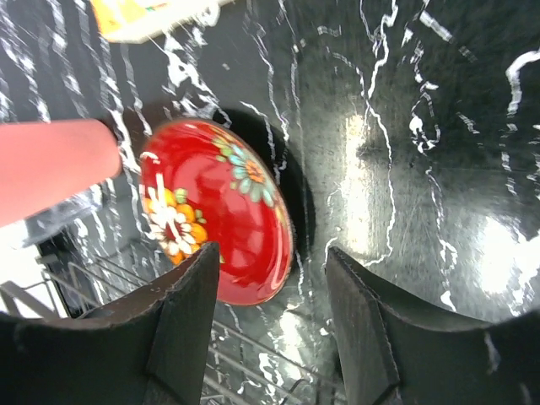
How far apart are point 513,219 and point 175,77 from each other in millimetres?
236

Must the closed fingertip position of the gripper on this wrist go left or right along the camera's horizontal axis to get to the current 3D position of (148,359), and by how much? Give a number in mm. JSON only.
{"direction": "left", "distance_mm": 24}

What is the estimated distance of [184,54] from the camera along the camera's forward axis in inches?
9.29

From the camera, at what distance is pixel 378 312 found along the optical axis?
0.246 ft

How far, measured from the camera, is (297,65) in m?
0.192

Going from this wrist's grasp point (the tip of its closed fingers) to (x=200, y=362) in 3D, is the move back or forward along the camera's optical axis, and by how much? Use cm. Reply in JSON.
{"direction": "back", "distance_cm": 3.4}

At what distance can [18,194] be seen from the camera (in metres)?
0.252

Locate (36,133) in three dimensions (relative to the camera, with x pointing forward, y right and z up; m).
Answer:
(0.271, -0.196, 0.060)

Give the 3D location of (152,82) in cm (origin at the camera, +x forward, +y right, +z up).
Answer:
(26.5, -9.8, 10.0)

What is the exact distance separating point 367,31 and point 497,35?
57 mm

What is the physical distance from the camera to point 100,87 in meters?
0.306

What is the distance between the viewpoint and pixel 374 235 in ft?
0.677

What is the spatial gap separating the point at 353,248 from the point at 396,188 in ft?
0.169

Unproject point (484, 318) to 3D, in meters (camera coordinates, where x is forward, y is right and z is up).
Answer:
(0.187, 0.121, -0.064)

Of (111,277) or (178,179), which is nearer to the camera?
(178,179)

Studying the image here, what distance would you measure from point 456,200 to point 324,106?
0.290 feet

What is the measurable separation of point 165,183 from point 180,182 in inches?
0.62

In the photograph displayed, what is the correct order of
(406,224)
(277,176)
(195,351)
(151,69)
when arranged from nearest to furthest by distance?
(195,351)
(406,224)
(277,176)
(151,69)

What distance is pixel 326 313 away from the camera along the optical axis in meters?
0.253

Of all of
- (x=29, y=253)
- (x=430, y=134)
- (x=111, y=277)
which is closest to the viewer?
(x=430, y=134)

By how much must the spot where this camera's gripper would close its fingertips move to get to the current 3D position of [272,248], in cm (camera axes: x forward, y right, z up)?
(9.6, 0.1, -1.2)

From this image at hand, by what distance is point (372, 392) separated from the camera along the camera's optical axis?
7.9 cm

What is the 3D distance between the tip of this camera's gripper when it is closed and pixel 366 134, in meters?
0.088

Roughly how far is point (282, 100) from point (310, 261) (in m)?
0.114

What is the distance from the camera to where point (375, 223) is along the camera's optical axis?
203mm

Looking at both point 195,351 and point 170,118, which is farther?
point 170,118

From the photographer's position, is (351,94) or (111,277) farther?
(111,277)
